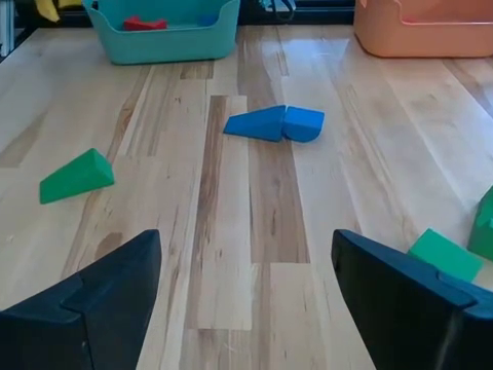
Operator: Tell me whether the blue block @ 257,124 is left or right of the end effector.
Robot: Right.
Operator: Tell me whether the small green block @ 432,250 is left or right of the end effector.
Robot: Right.
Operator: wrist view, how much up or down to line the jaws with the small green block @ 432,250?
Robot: Down: 0.063 metres.
